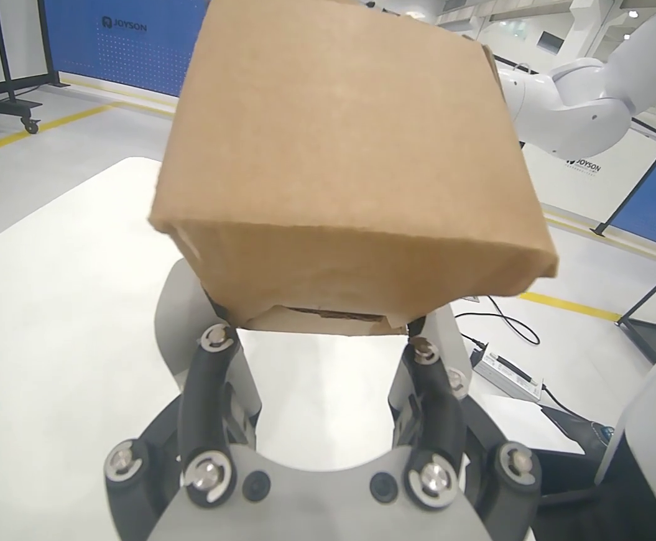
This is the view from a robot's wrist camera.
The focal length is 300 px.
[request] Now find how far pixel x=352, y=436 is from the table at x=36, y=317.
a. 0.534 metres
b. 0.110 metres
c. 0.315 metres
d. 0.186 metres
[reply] c. 0.315 metres
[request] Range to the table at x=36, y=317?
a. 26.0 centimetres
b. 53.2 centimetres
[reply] a. 26.0 centimetres
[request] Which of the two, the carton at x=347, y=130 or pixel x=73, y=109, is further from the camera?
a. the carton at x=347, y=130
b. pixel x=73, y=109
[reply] b. pixel x=73, y=109
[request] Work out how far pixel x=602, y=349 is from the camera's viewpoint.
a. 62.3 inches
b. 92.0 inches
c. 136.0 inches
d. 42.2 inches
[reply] a. 62.3 inches
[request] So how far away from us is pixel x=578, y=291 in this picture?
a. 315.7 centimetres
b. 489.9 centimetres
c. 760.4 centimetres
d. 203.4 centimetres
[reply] d. 203.4 centimetres
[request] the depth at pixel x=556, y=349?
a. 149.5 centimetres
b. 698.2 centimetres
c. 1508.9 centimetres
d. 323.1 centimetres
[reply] a. 149.5 centimetres
